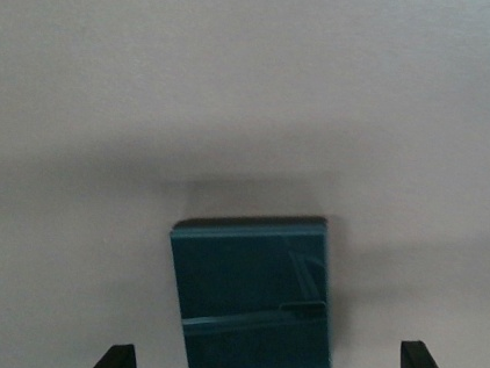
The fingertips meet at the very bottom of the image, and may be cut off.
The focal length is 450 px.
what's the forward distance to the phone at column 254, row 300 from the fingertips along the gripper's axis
Ignoring sideways offset, the phone at column 254, row 300 is ahead of the fingertips along the approach axis by 4.2cm.
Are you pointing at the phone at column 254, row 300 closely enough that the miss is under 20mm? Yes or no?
Yes
